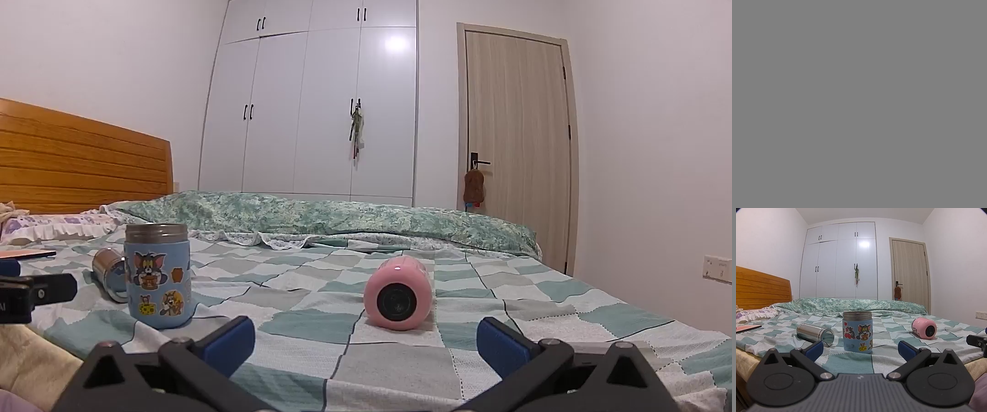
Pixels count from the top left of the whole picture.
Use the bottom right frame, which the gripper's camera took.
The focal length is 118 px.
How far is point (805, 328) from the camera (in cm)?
39.5
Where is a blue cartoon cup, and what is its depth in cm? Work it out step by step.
Pixel: (857, 332)
Endpoints: (842, 332), (872, 332)
Span in pixels = 872 − 842 = 30 px
True span ≈ 7.9 cm
Distance from the camera = focal length × true span ÷ span in pixels = 118 × 7.9 ÷ 30 = 31.1 cm
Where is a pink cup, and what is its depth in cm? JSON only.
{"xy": [924, 328], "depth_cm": 40.3}
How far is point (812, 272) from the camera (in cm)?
239.7
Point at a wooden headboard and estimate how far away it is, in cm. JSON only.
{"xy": [762, 291], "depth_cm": 119.9}
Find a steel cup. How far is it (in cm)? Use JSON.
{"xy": [815, 334], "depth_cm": 35.2}
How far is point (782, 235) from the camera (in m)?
1.44
